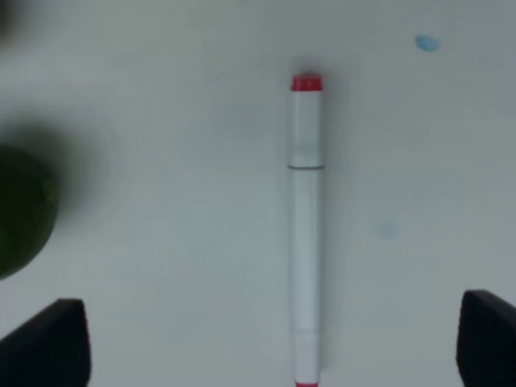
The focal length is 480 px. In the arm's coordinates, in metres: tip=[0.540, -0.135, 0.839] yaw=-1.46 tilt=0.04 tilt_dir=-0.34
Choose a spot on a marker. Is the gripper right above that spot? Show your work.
Marker: at (306, 226)
Where the gripper would land: (262, 182)
Gap right in the image ≈ 0.019 m
Gap up in the image ≈ -0.016 m
Image right, in the arm's axes = (cos(yaw), sin(yaw)) = (cos(-1.46), sin(-1.46)) = (0.111, -0.994)
Image up, in the arm's axes = (-sin(yaw), cos(yaw)) = (0.994, 0.111)
Move = gap right × image right + gap up × image up = 0.019 × (0.111, -0.994) + (-0.016) × (0.994, 0.111) = (-0.014, -0.021) m
Target = tip + move = (0.540, -0.135) + (-0.014, -0.021) = (0.526, -0.156) m
Length of the move = √((-0.014)² + (-0.021)²) = 0.025 m
Lined up (within 0.02 m)? 0.025 ≥ 0.02, so no
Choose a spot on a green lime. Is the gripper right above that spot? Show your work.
Green lime: at (20, 210)
Where the gripper would land: (262, 182)
Gap right in the image ≈ -0.093 m
Gap up in the image ≈ 0.001 m
Image right, in the arm's axes = (cos(yaw), sin(yaw)) = (cos(-1.46), sin(-1.46)) = (0.111, -0.994)
Image up, in the arm's axes = (-sin(yaw), cos(yaw)) = (0.994, 0.111)
Move = gap right × image right + gap up × image up = -0.093 × (0.111, -0.994) + 0.001 × (0.994, 0.111) = (-0.009, 0.093) m
Target = tip + move = (0.540, -0.135) + (-0.009, 0.093) = (0.531, -0.042) m
Length of the move = √((-0.009)² + 0.093²) = 0.093 m
Lined up (within 0.02 m)? 0.093 ≥ 0.02, so no
